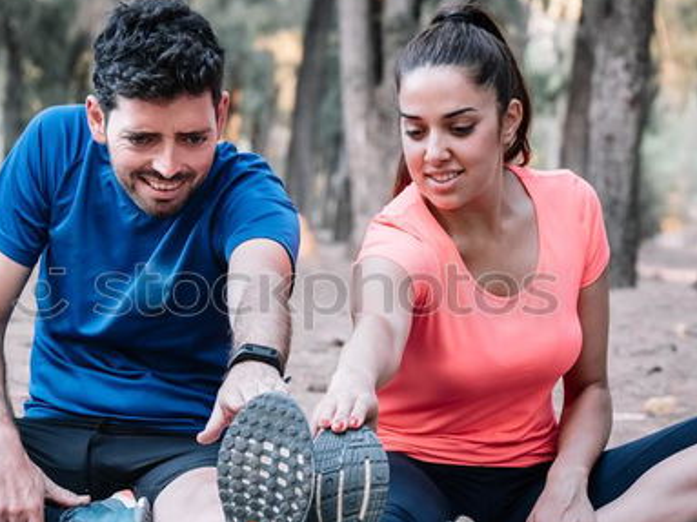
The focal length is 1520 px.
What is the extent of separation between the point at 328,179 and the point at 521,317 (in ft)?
116

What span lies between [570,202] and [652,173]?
1968 inches

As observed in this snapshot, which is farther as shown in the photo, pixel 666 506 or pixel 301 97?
pixel 301 97

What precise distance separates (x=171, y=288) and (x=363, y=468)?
100cm

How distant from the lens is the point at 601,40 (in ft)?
42.3

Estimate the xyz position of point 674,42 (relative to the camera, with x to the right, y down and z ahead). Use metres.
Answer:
(5.55, -3.72, 26.28)

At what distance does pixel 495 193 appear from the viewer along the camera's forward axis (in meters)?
3.80

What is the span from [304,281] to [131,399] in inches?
361

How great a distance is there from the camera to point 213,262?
12.9 ft

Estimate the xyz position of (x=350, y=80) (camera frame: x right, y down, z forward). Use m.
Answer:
(0.01, -1.64, 13.88)

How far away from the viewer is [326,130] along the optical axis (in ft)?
124

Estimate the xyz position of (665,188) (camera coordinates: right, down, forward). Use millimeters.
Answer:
(11433, -2624, 55588)

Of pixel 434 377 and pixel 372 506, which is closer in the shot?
pixel 372 506

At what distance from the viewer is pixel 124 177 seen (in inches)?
148

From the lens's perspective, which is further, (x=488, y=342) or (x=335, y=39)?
(x=335, y=39)

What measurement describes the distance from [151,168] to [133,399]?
0.63 meters

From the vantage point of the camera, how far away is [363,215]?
535 inches

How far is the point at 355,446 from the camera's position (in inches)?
121

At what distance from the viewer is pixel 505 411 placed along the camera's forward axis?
3930 mm

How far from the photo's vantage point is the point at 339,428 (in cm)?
312

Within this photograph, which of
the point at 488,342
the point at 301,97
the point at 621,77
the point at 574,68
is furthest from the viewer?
the point at 301,97

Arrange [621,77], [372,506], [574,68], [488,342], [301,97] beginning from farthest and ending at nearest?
1. [301,97]
2. [574,68]
3. [621,77]
4. [488,342]
5. [372,506]

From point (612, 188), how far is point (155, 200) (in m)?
9.53
